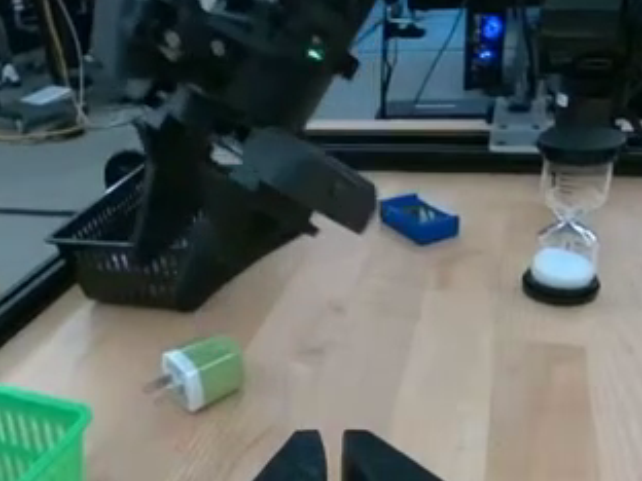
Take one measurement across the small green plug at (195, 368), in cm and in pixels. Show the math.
Real size: about 3.3 cm
Edges: (184, 345), (212, 402)
Size in pixels = sqrt((212 - 184)^2 + (402 - 345)^2) = 64 px
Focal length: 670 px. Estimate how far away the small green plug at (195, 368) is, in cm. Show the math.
Depth = focal length * real size / size in pixels = 670 * 3.3 / 64 = 34.5 cm
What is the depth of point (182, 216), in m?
0.37
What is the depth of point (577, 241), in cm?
40.6
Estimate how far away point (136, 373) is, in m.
0.39
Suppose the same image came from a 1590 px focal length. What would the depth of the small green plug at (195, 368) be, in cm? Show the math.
Depth = focal length * real size / size in pixels = 1590 * 3.3 / 64 = 82.0 cm
